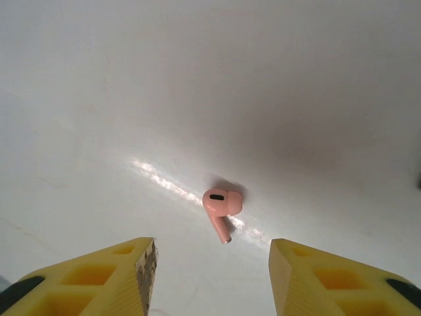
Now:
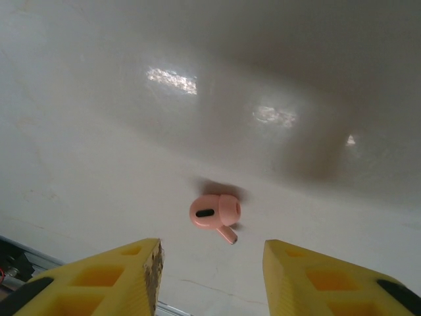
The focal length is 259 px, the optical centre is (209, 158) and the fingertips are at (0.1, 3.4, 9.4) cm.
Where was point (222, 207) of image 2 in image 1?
[230, 197]
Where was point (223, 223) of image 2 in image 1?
[229, 211]
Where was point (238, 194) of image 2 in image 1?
[242, 193]
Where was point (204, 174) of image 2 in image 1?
[215, 170]
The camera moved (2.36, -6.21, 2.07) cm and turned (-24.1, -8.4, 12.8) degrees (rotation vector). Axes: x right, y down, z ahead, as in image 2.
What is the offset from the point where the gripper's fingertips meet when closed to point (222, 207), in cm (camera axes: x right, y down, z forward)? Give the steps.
In image 1: (230, 197)
Lens distortion: small
Corrected for the turn = (230, 197) rotated by (24.1, 8.4, -12.8) degrees = (266, 76)
Parallax in y = 76 - 207 = -131 px
Pixels from centre = 76 - 158 = -82 px
Depth = (focal length · move down - pixels from centre · move ahead) / parallax = (259 · (-6.21) - (-82) · 2.07) / (-131) = (-1608.39 - (-169.74)) / (-131) = -1438.65 / (-131) = 11.0 cm
Right of the camera = (x - centre x) · depth / focal length = (222 - 209) · 11.0 / 259 = 0.6 cm
Down from the camera = (y - centre y) · depth / focal length = (207 - 158) · 11.0 / 259 = 2.1 cm
Offset = (right, down, depth) - fingertips = (0.6, 2.1, 11.0) - (0.1, 3.4, 9.4) = (0.5, -1.3, 1.6) cm
Between the fingers? no
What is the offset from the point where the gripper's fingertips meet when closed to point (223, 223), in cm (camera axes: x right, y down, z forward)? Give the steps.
In image 1: (229, 211)
Lens distortion: small
Corrected for the turn = (229, 211) rotated by (24.1, 8.4, -12.8) degrees = (268, 91)
Parallax in y = 91 - 223 = -132 px
Pixels from centre = 91 - 158 = -67 px
Depth = (focal length · move down - pixels from centre · move ahead) / parallax = (259 · (-6.21) - (-67) · 2.07) / (-132) = (-1608.39 - (-138.69)) / (-132) = -1469.7 / (-132) = 11.1 cm
Right of the camera = (x - centre x) · depth / focal length = (223 - 209) · 11.1 / 259 = 0.6 cm
Down from the camera = (y - centre y) · depth / focal length = (223 - 158) · 11.1 / 259 = 2.8 cm
Offset = (right, down, depth) - fingertips = (0.6, 2.8, 11.1) - (0.1, 3.4, 9.4) = (0.5, -0.6, 1.7) cm
Between the fingers? no
